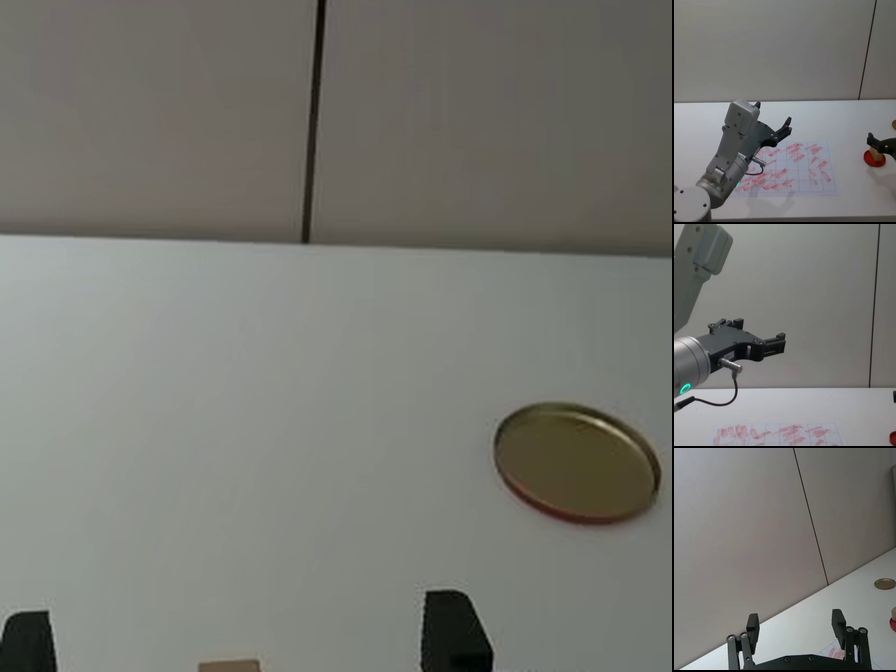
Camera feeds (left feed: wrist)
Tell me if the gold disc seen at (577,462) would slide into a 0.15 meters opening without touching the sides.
yes

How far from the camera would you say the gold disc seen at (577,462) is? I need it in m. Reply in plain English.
Close to 0.347 meters.

